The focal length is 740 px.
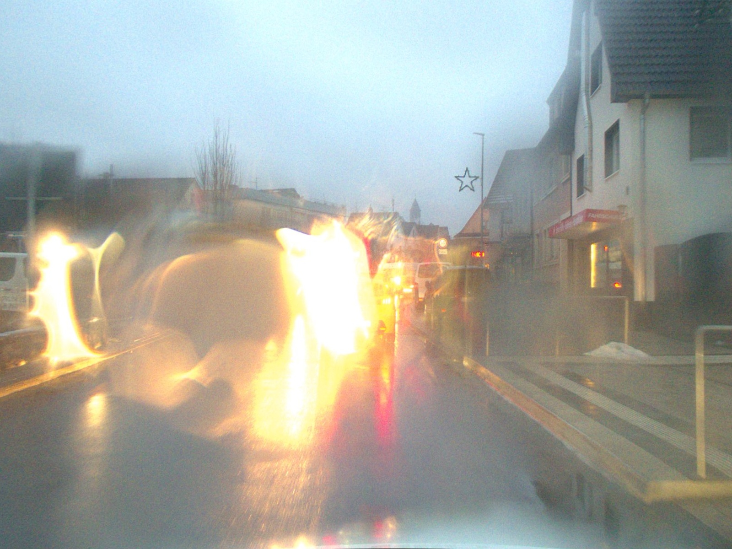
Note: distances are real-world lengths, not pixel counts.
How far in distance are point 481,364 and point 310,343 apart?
17.0 feet

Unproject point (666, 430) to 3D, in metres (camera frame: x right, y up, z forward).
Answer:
(2.68, -1.33, 6.52)

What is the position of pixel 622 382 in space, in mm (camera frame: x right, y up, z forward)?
(3315, -1333, 9448)

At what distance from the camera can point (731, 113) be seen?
18.0 metres

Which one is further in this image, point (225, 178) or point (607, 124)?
point (225, 178)

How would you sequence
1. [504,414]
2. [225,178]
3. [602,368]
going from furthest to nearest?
1. [225,178]
2. [602,368]
3. [504,414]

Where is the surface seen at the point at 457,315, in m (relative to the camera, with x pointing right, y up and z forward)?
(2.42, -1.05, 19.55)

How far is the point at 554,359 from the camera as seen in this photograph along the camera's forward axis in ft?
39.9

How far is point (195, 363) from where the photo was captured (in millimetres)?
12938

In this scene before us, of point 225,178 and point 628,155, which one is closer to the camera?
point 628,155

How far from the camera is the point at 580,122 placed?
2472 cm

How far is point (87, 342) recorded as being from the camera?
14.5 m

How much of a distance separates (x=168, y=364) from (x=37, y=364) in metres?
2.06

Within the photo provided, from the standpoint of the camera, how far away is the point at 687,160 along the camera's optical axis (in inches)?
704

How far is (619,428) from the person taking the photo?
260 inches

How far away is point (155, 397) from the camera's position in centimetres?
926

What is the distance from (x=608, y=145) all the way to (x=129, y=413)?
54.5 feet

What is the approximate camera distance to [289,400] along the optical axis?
356 inches

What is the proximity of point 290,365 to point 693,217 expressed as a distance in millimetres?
11122

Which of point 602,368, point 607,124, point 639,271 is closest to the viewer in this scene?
point 602,368

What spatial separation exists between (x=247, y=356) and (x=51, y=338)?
3.31 m

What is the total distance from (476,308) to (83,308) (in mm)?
10211

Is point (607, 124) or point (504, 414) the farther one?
point (607, 124)
